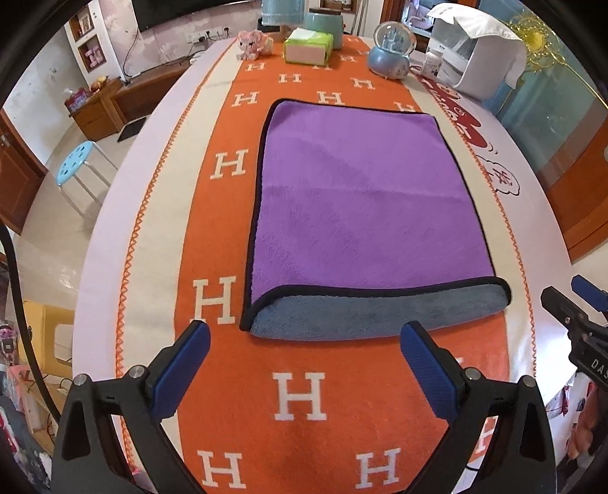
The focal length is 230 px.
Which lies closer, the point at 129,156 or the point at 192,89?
the point at 129,156

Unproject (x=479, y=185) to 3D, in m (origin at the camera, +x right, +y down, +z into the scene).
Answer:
(0.282, -0.115, 0.281)

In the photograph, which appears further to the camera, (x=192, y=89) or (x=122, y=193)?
(x=192, y=89)

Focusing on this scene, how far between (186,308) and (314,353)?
0.129m

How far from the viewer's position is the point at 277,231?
0.763 feet

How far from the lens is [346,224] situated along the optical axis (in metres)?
0.238

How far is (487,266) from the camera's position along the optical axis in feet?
0.736

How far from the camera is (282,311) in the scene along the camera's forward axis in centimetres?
18.6

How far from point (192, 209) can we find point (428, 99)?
1.704ft

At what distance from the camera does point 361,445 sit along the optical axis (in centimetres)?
15.8

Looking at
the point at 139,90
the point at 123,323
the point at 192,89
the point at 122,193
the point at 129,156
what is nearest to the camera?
the point at 123,323

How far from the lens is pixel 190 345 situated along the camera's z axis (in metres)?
0.090

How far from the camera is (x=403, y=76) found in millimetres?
387

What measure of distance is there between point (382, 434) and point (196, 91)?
624 mm

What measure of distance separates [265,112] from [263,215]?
0.205 meters

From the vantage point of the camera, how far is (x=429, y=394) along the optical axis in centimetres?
7.6

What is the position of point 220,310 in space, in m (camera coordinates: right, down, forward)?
(-0.076, 0.049, 0.205)
